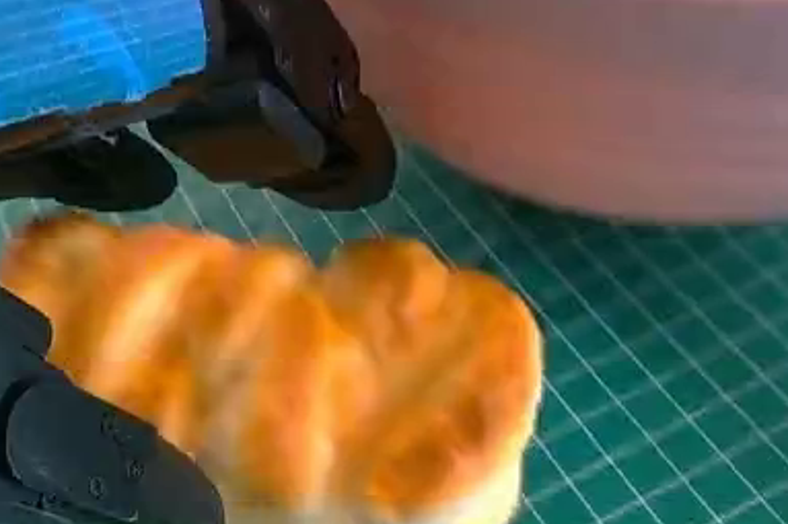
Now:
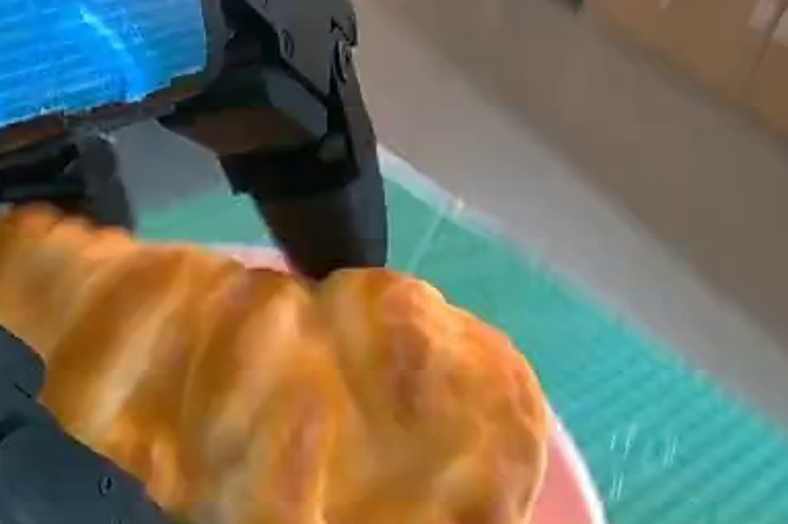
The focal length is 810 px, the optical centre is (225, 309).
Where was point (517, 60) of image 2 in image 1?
out of view
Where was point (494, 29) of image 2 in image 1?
out of view
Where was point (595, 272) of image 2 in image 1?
out of view
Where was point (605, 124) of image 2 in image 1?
out of view
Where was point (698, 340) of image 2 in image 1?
out of view
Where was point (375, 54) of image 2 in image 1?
out of view
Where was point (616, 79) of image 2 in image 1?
out of view
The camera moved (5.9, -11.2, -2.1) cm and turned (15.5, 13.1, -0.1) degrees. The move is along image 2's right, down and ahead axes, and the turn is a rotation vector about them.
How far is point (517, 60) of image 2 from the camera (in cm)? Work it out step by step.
In image 1: out of view, so can't triangulate
Depth by eye ≈ 234.4 cm
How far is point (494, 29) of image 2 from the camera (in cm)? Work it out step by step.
In image 1: out of view, so can't triangulate
Depth by eye ≈ 251.4 cm
